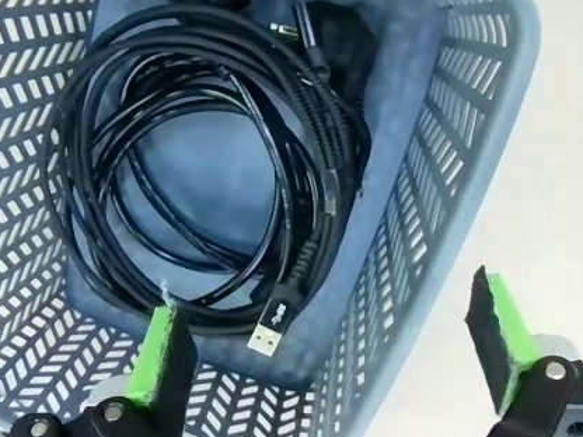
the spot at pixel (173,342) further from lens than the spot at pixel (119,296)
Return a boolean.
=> False
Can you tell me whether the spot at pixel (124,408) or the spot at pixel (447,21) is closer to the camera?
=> spot at pixel (124,408)
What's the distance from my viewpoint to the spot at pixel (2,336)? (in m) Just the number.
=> 0.293
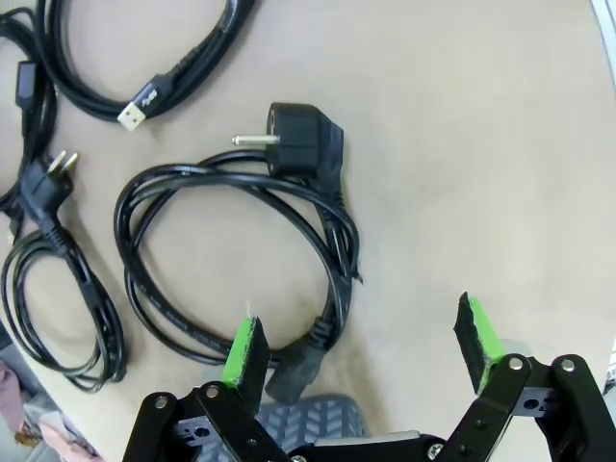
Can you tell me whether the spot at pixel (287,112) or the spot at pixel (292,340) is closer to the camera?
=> spot at pixel (287,112)
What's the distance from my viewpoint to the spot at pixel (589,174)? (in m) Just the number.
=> 0.175
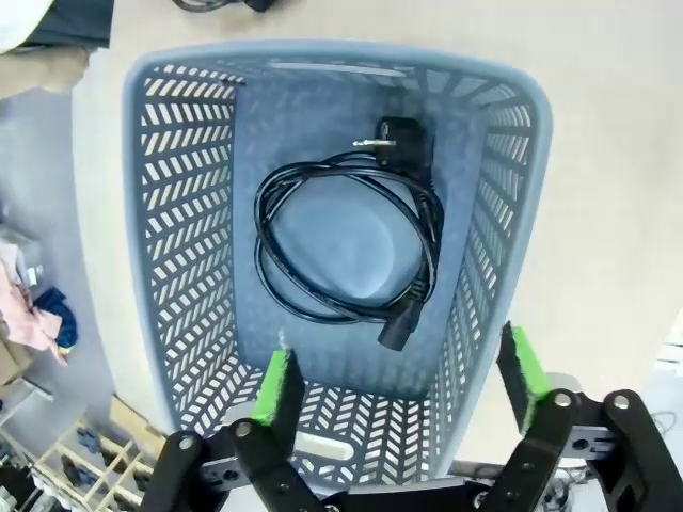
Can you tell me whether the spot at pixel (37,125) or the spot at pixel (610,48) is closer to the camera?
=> spot at pixel (610,48)
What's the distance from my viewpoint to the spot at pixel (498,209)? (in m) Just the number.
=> 0.208
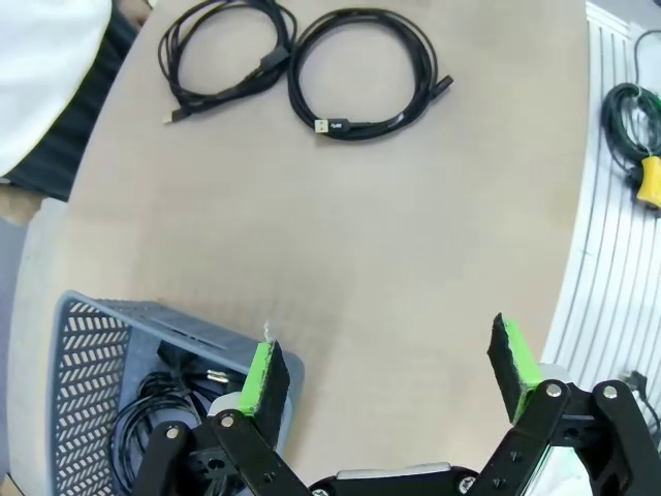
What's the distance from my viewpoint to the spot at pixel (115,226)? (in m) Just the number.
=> 0.397
